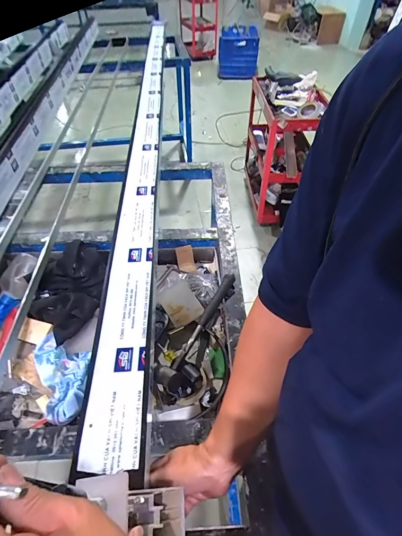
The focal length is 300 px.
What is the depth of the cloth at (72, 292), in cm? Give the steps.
Edge pixels: (95, 247), (57, 344)
Actual size ≈ 25.2 cm
Size in the image = √((95 − 57)² + (344 − 247)²) = 104 px
Distance from the camera = focal length × actual size / size in the image = 300 × 25.2 / 104 = 72.7 cm
